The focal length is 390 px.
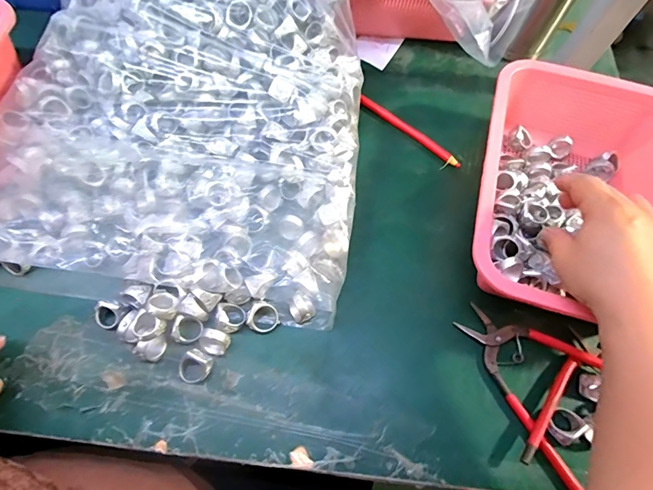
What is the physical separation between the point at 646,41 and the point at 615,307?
6.649 feet

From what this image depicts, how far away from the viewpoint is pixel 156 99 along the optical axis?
399 millimetres

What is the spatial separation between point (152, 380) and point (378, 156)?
1.036 ft

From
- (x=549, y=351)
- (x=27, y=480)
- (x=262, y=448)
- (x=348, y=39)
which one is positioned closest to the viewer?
(x=27, y=480)

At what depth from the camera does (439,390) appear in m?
0.334

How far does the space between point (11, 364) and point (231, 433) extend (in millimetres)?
196

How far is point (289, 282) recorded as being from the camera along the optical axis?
35.3 cm

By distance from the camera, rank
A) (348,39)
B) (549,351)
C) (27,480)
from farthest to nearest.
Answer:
1. (348,39)
2. (549,351)
3. (27,480)

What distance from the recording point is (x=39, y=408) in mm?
311

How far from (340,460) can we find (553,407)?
18.0 centimetres

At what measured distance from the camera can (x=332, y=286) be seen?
35.6cm

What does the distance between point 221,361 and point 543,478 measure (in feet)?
0.905

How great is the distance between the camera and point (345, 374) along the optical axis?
0.337 metres

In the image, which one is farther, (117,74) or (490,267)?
(117,74)

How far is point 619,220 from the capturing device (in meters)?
0.265

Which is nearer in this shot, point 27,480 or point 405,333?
point 27,480

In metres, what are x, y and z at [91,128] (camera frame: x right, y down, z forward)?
(-0.240, -0.119, 0.396)

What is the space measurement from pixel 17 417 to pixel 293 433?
22.2cm

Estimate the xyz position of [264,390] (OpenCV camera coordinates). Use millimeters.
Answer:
(-53, 123, 327)

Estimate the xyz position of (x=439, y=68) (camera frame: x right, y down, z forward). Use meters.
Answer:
(0.145, -0.226, 0.509)

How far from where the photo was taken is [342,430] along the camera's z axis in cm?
31.8

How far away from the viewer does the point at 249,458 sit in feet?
1.004

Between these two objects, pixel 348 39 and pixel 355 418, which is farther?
pixel 348 39
